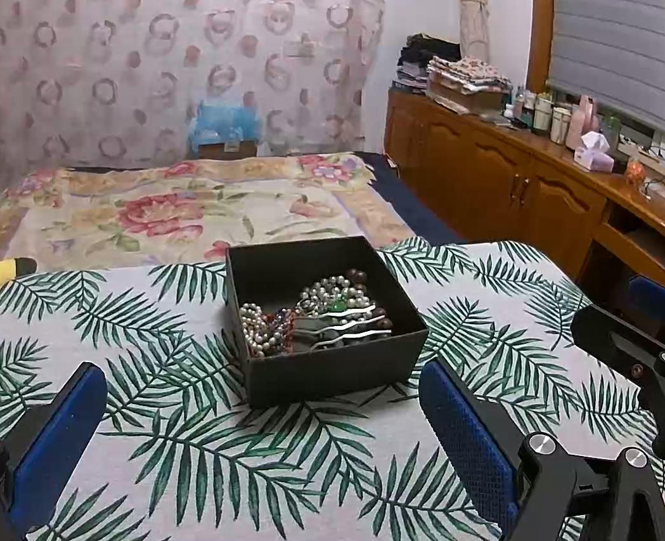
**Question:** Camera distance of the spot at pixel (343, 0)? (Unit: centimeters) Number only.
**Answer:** 177.1

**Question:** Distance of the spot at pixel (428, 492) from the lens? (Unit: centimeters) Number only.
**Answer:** 22.2

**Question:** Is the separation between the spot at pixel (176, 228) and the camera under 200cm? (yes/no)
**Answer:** Yes

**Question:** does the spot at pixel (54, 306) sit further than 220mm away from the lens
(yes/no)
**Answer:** Yes

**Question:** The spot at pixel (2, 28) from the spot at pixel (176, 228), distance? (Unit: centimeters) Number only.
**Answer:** 165.7

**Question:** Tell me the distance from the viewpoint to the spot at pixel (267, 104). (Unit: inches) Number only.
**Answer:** 78.1

